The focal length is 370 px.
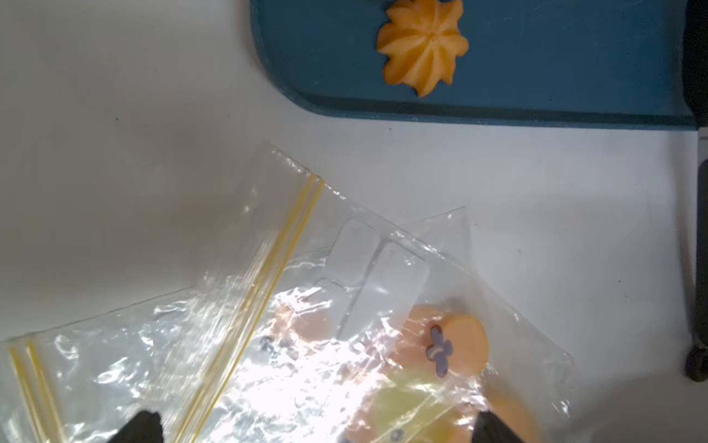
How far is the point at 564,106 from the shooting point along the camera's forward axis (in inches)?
8.13

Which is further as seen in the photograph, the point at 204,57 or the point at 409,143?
the point at 409,143

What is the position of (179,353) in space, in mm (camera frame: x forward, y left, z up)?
(151, 75, -53)

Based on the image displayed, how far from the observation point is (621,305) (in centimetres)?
24.3

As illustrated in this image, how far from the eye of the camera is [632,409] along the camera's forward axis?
10.13 inches

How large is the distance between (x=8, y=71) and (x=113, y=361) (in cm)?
11.0

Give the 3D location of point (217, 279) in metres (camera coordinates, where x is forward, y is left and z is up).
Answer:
(0.153, 0.059, -0.023)

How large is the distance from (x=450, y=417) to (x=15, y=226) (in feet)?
0.696

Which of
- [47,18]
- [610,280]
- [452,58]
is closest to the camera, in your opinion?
[47,18]

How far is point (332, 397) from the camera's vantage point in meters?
0.178

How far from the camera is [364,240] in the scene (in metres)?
0.176

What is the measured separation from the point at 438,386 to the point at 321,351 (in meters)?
0.066

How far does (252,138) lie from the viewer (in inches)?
6.02

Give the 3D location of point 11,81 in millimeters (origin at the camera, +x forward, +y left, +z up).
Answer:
(120, 124, 47)

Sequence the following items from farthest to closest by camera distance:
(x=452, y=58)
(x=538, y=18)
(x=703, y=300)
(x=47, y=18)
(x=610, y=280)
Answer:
(x=703, y=300) → (x=610, y=280) → (x=538, y=18) → (x=452, y=58) → (x=47, y=18)

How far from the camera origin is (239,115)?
15.0 cm

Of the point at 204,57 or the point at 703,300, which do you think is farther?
the point at 703,300

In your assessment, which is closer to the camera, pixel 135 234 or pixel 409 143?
pixel 135 234

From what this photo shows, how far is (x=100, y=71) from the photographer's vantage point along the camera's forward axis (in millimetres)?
130

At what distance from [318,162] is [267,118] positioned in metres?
0.029

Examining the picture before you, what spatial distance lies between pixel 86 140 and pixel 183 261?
0.057 m

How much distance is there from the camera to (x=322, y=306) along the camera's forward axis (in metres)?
0.172

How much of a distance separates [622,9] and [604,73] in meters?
0.033
